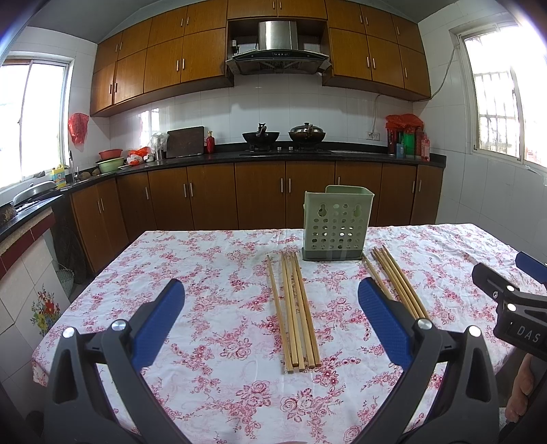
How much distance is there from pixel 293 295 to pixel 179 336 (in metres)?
0.187

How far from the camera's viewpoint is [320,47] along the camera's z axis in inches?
61.43

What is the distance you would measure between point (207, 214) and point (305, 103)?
1422 millimetres

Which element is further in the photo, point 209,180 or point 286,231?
point 209,180

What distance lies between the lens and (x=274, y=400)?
6.31 inches

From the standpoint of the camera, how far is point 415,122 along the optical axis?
5.393 ft

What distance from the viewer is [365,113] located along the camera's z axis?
72.72 inches

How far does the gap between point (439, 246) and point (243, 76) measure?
2138 millimetres

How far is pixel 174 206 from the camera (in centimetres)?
160.8

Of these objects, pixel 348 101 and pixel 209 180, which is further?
pixel 348 101

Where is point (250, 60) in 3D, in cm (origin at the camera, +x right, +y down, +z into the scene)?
(-17.9, -133.3, 134.0)

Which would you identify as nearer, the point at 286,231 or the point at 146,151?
the point at 286,231

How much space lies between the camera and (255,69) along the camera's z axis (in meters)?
1.561

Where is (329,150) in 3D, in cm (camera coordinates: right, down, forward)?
(58.4, -74.2, 199.5)

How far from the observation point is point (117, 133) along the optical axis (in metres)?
1.870

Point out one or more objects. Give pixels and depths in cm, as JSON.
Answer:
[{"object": "table", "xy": [212, 301], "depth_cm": 31.2}]

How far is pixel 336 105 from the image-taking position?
1.828 meters

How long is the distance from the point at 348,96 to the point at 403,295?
215.3 cm
